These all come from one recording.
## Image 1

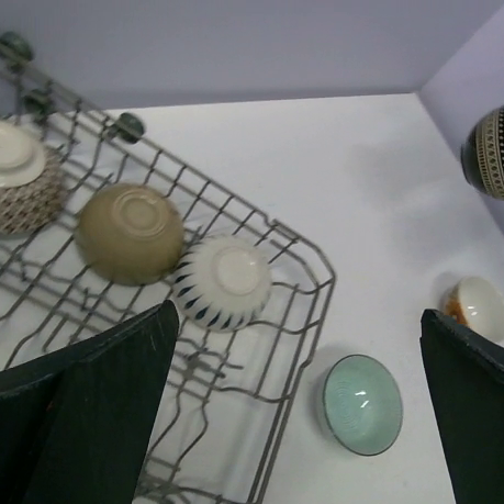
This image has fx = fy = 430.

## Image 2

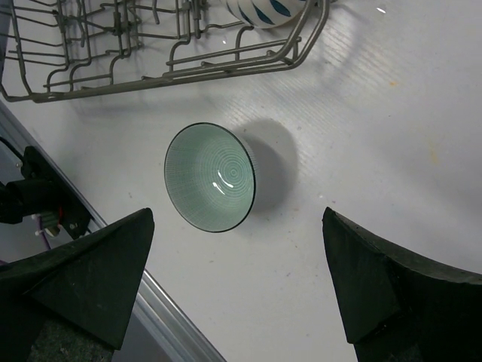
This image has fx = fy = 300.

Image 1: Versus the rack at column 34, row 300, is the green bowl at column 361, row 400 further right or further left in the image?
right
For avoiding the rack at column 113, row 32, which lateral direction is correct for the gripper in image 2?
right
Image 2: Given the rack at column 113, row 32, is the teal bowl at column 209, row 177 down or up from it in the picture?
down
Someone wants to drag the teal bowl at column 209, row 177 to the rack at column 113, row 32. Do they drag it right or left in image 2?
left
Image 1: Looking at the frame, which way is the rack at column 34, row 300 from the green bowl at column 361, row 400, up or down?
up
